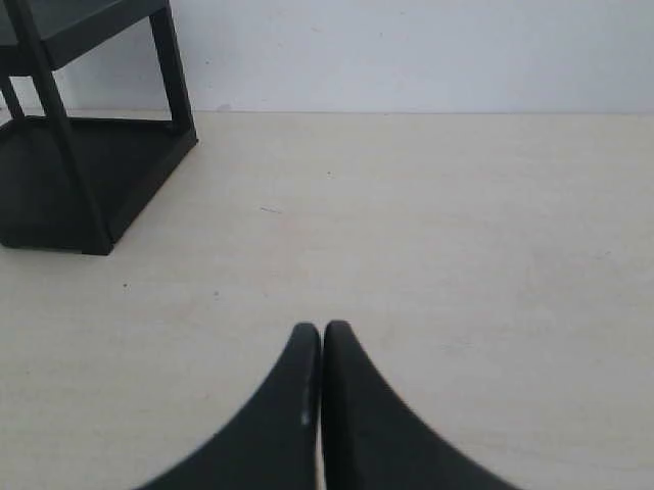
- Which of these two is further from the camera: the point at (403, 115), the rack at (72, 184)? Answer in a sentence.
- The point at (403, 115) is further away.
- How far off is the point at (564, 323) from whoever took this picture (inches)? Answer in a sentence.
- It's roughly 14.1 inches from the lens.
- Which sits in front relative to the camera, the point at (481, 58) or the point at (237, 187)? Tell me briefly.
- The point at (237, 187), I think.
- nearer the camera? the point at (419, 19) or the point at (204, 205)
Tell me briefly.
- The point at (204, 205).
